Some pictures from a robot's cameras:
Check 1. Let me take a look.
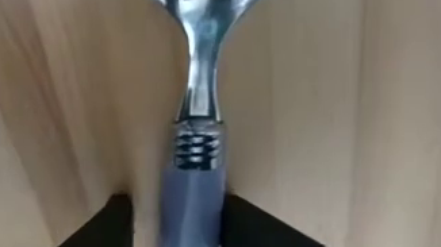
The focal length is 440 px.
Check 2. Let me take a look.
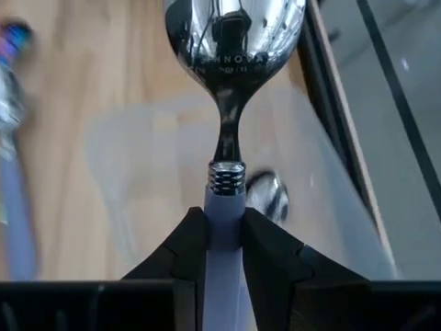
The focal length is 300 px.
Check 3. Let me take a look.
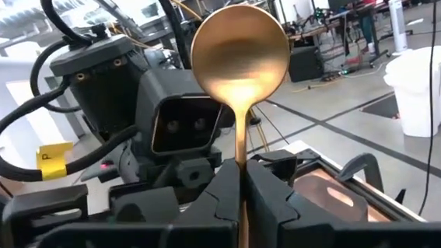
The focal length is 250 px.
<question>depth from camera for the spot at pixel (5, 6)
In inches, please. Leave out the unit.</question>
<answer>164.1</answer>
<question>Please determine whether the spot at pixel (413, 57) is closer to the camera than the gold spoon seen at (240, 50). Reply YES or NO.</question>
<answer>NO</answer>
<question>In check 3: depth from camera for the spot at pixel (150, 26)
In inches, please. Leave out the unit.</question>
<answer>181.5</answer>
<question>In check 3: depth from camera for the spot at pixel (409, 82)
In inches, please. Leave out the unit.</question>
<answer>72.8</answer>
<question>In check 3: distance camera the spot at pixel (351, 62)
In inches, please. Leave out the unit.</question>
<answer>173.4</answer>
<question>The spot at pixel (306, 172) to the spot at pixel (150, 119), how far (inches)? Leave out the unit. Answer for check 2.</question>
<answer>5.8</answer>
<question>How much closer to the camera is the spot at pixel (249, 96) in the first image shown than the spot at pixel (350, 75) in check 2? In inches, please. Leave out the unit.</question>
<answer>57.0</answer>
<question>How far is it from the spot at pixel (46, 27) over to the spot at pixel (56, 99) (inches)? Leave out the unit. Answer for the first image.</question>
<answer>0.6</answer>
